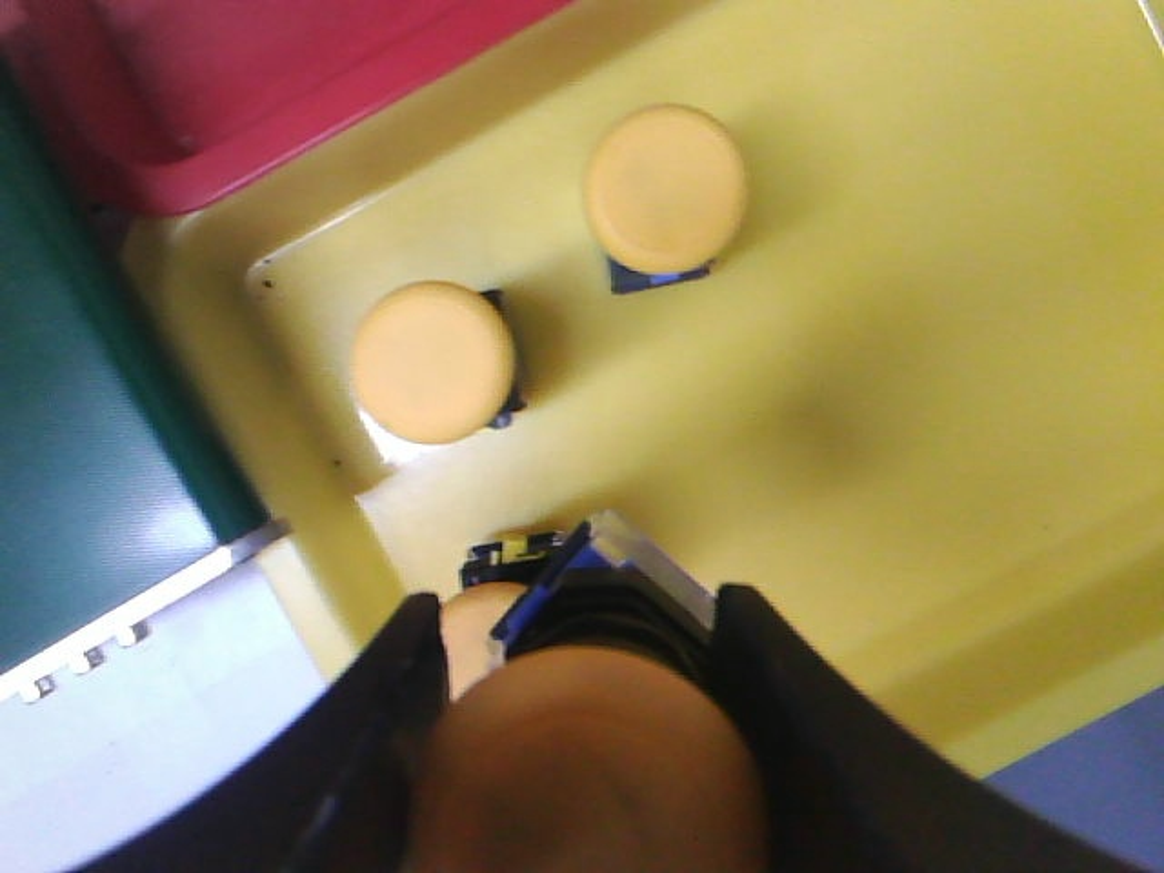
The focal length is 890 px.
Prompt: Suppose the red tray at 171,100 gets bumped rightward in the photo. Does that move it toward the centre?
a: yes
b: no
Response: a

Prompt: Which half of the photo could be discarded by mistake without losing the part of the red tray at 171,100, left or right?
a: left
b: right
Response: b

